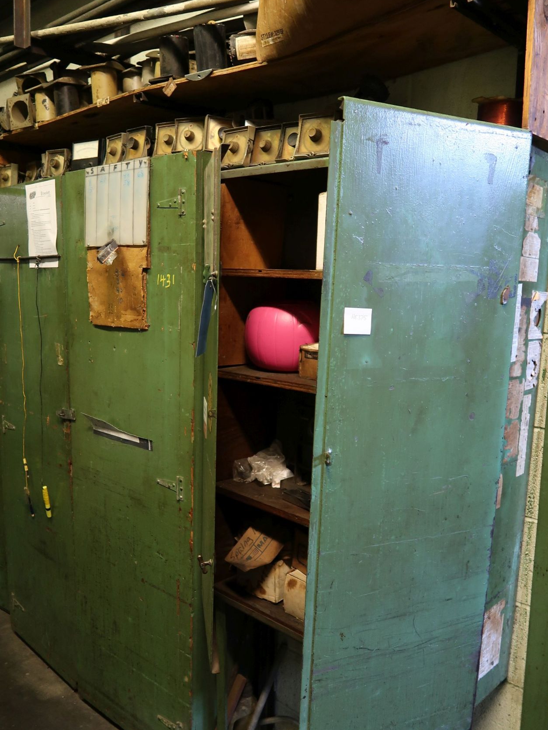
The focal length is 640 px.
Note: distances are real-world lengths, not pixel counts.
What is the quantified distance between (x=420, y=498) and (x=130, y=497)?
109 cm

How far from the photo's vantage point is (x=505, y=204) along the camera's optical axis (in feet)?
5.16

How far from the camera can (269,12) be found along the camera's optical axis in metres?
1.74

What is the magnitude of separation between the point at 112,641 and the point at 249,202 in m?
1.70

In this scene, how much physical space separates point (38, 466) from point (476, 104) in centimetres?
214

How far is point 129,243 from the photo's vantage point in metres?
2.09

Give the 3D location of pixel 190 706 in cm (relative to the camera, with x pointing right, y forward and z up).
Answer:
(-28, 214, -116)

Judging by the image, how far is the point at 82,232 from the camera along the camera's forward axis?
228 cm

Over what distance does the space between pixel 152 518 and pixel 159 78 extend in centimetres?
147

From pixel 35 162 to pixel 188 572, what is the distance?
6.53 ft

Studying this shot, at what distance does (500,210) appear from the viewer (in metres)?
1.57

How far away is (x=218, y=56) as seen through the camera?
2.05 metres

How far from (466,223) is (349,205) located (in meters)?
0.31

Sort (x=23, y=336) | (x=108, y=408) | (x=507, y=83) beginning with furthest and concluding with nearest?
(x=23, y=336), (x=108, y=408), (x=507, y=83)

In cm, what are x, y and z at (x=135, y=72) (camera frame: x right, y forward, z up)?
(-53, 247, 112)

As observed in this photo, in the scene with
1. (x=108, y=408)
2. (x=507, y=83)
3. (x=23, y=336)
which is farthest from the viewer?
(x=23, y=336)

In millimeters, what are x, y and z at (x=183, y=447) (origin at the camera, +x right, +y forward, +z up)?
(-290, 2025, -263)

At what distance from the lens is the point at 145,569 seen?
2228mm

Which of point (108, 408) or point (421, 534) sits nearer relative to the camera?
point (421, 534)

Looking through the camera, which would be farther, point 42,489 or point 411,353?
point 42,489

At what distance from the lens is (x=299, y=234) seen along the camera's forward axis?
2227 millimetres

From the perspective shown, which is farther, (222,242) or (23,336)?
(23,336)

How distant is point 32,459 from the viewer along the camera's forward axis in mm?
2729
